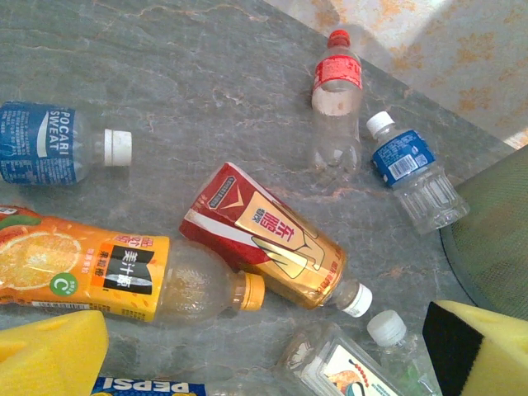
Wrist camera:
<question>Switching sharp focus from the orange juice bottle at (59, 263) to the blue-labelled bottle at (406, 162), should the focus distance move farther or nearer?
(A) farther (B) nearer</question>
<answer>A</answer>
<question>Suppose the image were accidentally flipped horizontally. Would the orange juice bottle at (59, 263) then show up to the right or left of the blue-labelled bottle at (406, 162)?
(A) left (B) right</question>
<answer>B</answer>
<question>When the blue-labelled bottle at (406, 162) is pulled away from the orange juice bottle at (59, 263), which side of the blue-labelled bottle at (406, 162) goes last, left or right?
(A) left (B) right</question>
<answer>A</answer>
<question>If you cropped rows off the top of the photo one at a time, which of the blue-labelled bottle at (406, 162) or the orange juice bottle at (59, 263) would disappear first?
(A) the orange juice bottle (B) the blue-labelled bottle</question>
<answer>B</answer>
